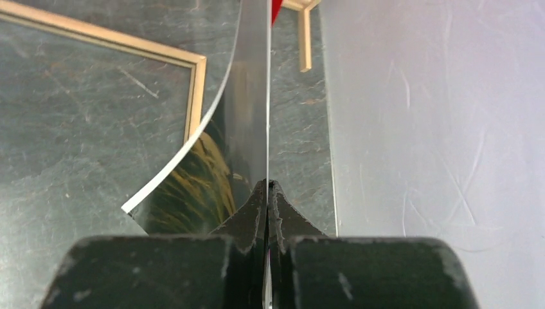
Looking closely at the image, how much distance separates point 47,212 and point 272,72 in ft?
1.39

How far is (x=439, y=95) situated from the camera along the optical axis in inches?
17.05

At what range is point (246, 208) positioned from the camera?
0.331 feet

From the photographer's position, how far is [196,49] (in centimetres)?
47.4

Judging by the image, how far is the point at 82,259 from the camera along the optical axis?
32 millimetres

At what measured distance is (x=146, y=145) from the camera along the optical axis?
16.80 inches

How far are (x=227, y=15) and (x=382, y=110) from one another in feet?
1.11

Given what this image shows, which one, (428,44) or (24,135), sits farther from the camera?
(428,44)

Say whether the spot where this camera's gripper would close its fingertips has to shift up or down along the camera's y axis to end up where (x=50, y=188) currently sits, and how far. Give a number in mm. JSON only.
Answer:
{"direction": "down", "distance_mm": 27}

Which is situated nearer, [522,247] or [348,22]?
[522,247]

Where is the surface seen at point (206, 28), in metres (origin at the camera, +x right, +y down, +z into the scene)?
(-0.113, -0.224, 0.487)

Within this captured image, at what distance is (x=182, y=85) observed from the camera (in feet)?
1.51

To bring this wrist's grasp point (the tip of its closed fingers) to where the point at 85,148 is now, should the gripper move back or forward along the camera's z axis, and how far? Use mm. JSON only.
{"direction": "forward", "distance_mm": 240}

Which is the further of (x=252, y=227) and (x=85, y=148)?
(x=85, y=148)

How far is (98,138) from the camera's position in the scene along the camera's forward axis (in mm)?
397

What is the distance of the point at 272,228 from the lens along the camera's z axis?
0.09m

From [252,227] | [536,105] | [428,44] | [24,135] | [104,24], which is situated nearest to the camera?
[252,227]

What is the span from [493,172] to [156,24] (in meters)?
0.55

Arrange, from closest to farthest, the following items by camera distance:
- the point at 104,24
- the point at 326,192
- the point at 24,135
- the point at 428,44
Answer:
the point at 24,135 → the point at 104,24 → the point at 428,44 → the point at 326,192

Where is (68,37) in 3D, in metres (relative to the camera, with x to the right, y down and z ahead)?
(-0.286, -0.166, 0.388)

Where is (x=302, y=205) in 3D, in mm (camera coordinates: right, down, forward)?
(62, 98, 554)

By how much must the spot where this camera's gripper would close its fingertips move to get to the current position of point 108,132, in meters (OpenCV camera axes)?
(-0.236, -0.051, 0.254)

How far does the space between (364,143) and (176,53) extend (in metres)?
0.39

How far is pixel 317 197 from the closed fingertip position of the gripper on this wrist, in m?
0.44

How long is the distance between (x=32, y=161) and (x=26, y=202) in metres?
0.05

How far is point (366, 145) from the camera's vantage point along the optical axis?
562mm

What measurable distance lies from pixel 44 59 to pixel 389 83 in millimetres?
544
